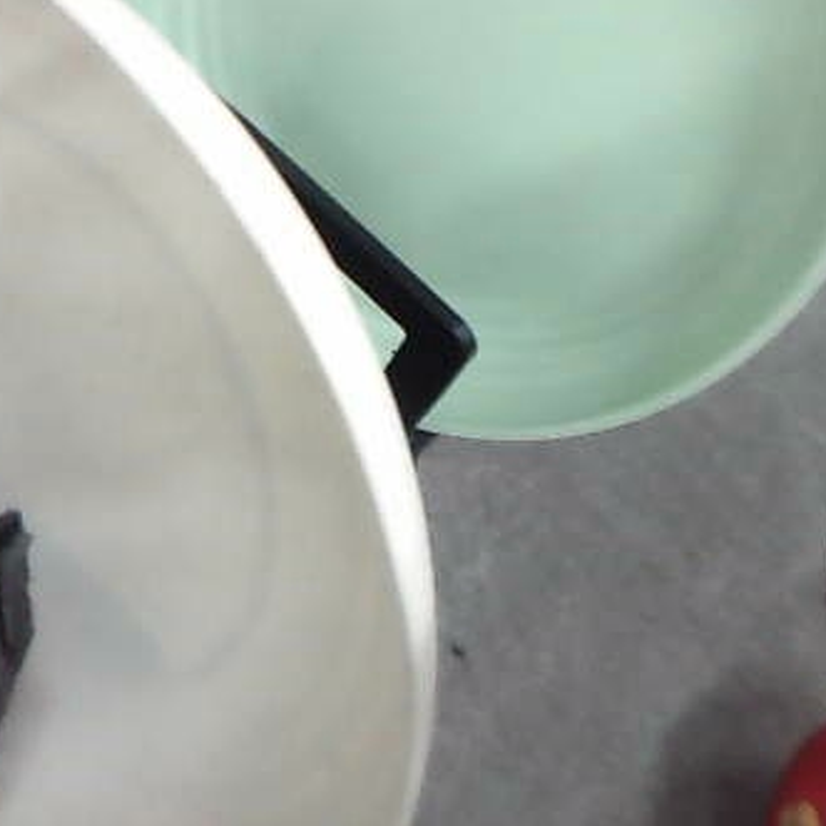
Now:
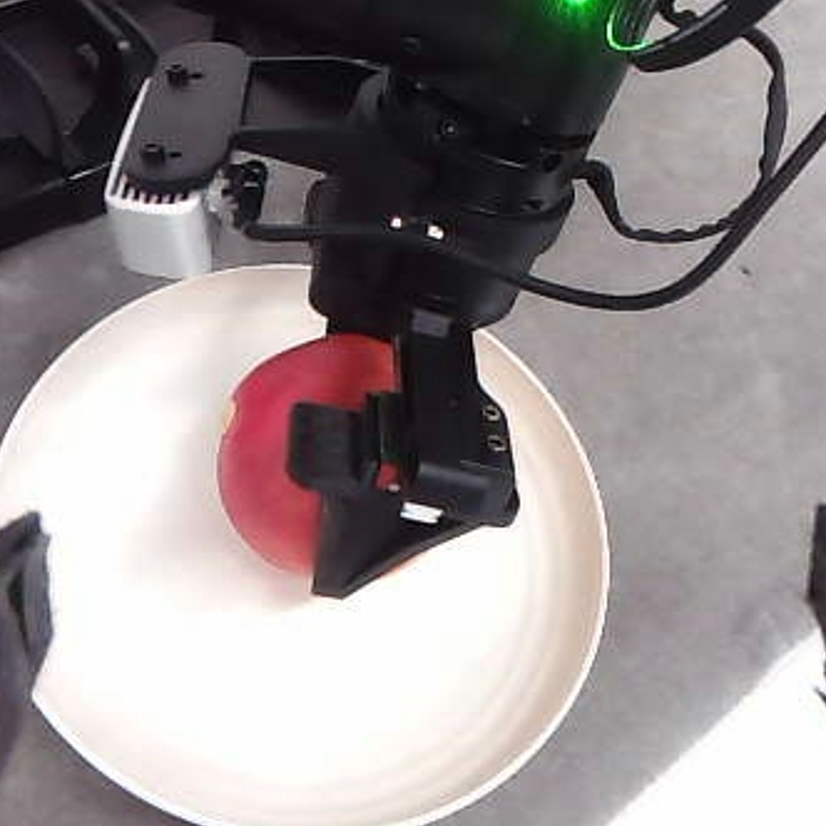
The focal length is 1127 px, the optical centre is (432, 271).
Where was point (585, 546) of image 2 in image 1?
out of view
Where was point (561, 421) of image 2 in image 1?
out of view
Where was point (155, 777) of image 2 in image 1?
out of view
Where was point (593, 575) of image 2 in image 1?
out of view
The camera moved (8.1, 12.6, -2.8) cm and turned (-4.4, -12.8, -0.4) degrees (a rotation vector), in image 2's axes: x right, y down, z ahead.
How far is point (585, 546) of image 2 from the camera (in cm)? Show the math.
Match in image 1: out of view, so can't triangulate
Depth ≈ 39.2 cm
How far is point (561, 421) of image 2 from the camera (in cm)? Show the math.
Match in image 1: out of view, so can't triangulate
Depth ≈ 41.6 cm
